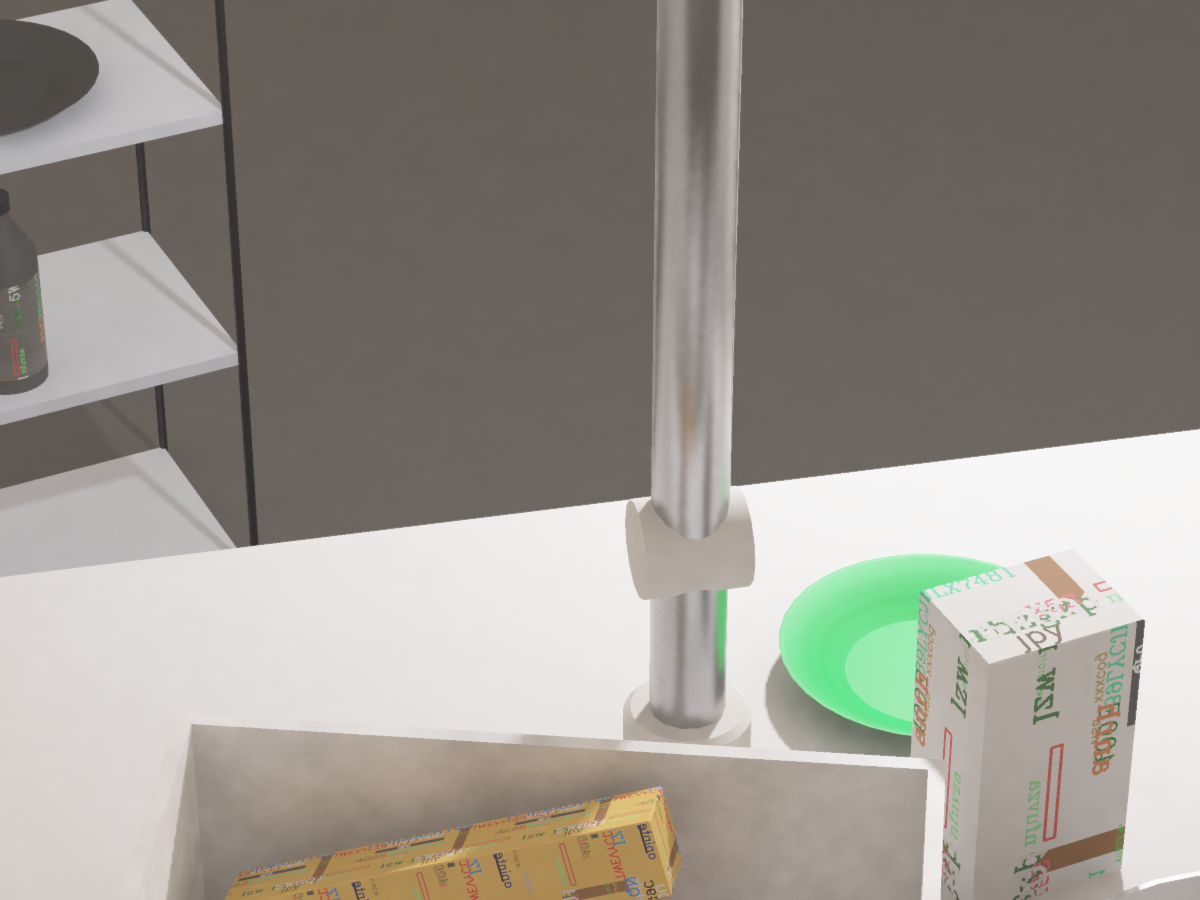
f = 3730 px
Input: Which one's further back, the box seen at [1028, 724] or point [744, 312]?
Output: point [744, 312]
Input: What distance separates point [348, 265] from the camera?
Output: 13.6ft
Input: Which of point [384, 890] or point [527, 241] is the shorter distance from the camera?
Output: point [384, 890]
